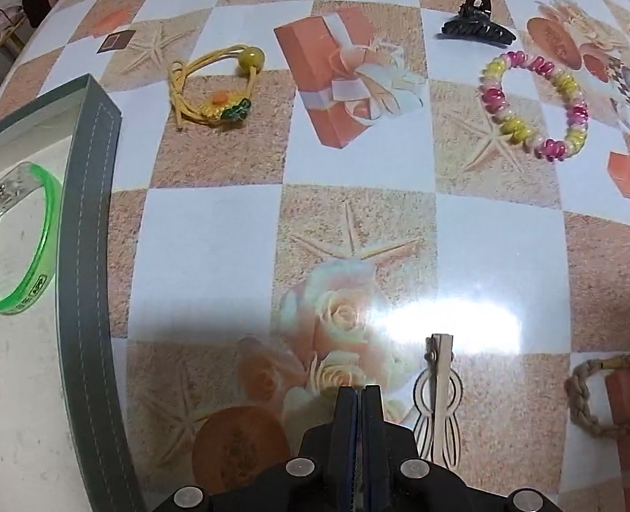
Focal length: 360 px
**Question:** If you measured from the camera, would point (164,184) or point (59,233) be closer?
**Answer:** point (59,233)

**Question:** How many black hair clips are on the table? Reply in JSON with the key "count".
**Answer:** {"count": 1}

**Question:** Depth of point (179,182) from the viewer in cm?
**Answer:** ~15.2 centimeters

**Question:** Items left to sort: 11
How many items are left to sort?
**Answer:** There are 11 items left to sort.

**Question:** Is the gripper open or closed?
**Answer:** Closed, or very nearly so

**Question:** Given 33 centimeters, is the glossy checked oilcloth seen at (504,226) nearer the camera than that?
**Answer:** yes

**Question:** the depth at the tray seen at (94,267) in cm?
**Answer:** ~13.2 centimeters

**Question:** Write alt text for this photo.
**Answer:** A robot gripper reaches over a patterned tablecloth scattered with bracelets and hair accessories, with an open box at the left.

